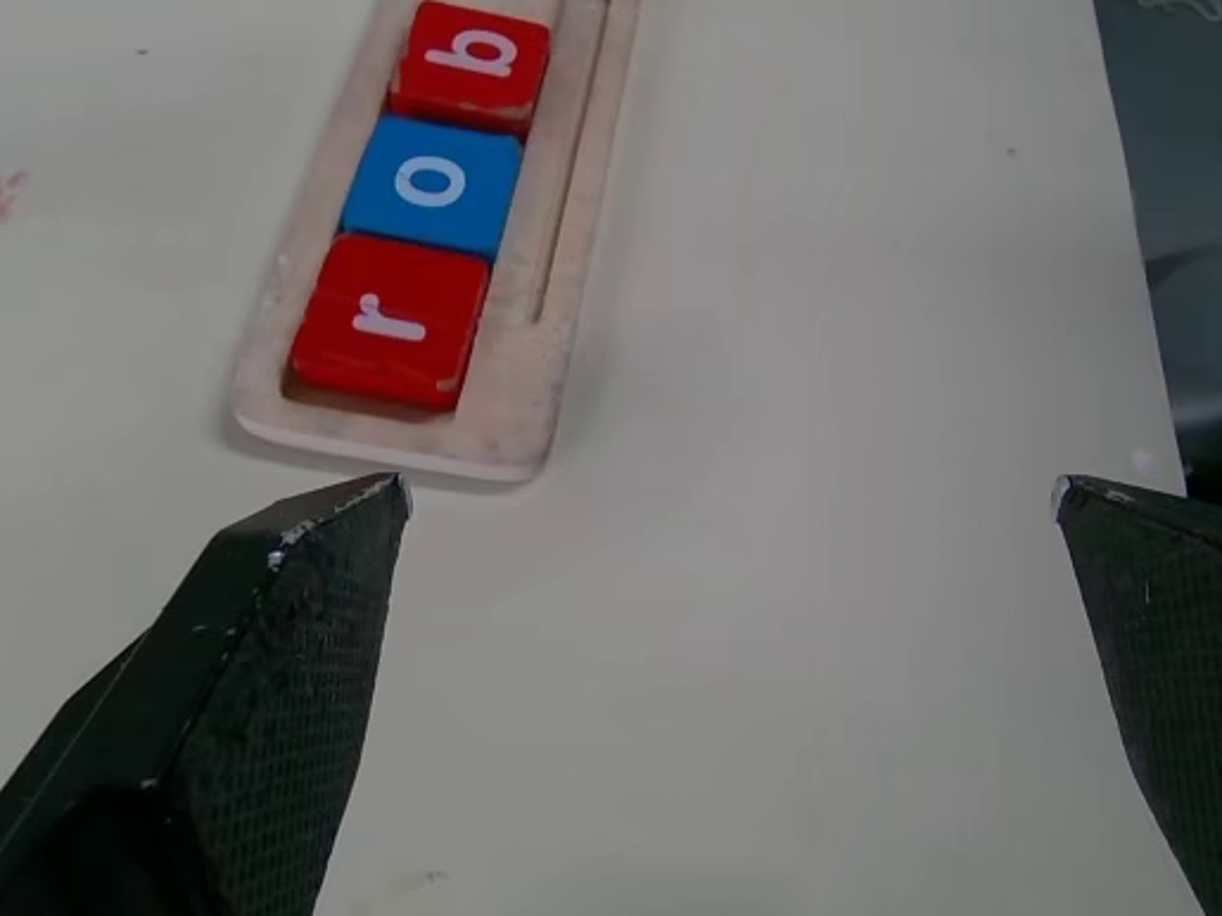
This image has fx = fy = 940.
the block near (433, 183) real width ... 1.2 inches
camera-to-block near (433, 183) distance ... 7.6 inches
